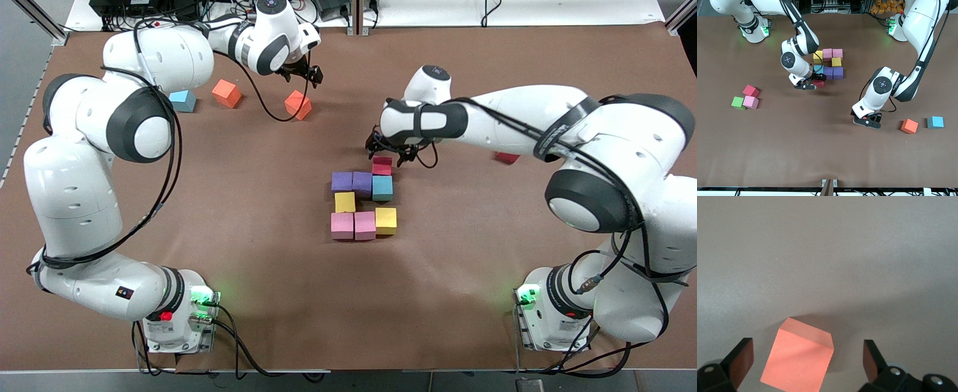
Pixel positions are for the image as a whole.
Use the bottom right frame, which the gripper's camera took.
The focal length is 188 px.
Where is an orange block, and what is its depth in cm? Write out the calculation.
Pixel: (798, 360)
Opposite edges: (771, 348), (827, 369)
Apparent size = sqrt((827 - 771)^2 + (369 - 348)^2) = 60 px
Physical size ≈ 6.2 cm
Distance = focal length * physical size / apparent size = 188 * 6.2 / 60 = 19.4 cm
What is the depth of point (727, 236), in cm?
25.8
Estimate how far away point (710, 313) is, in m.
0.26
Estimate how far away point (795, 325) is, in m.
0.23
